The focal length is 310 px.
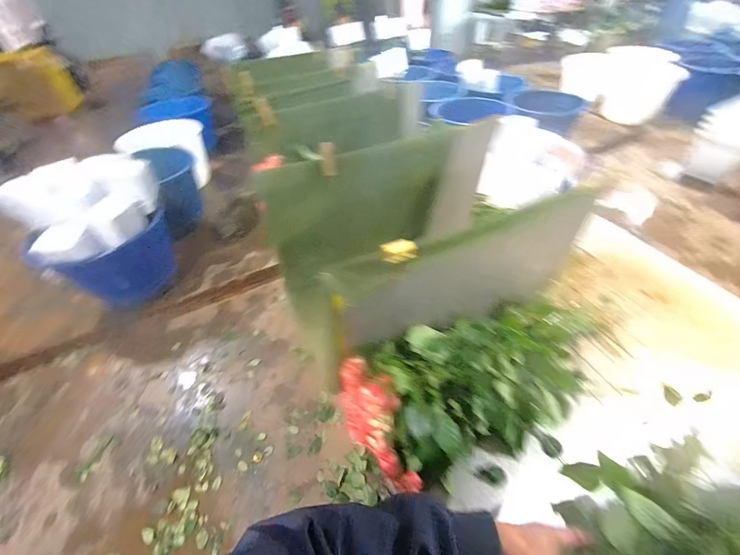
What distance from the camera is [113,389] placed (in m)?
1.508

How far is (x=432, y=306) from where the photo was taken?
68.9cm

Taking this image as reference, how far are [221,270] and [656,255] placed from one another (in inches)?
87.17

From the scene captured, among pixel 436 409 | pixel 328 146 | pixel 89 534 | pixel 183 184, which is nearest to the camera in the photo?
pixel 436 409

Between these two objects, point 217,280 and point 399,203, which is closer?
point 399,203

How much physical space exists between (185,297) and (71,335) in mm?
624

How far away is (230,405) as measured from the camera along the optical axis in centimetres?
144.4

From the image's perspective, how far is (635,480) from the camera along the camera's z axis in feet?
1.251

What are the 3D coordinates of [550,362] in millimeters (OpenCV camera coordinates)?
(363, 172, 634)

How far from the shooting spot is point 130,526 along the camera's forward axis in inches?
45.65

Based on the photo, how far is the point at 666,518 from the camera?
336 millimetres

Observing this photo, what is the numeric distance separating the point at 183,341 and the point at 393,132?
1.543 m

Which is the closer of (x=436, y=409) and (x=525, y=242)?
(x=436, y=409)

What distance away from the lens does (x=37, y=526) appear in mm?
1129

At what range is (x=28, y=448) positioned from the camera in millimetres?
1363

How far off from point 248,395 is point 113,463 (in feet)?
1.774

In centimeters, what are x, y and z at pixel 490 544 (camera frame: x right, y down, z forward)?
(13.7, 30.3, 35.8)

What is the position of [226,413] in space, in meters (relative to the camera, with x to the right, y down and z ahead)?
(-0.646, 0.612, 1.414)

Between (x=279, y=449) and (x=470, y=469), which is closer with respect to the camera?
(x=470, y=469)

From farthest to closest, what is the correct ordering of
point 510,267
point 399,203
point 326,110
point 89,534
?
point 89,534 → point 326,110 → point 399,203 → point 510,267

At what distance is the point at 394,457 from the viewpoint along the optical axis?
1.749ft

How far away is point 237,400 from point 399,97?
1.410 meters

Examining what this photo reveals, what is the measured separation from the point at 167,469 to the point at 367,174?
4.698ft
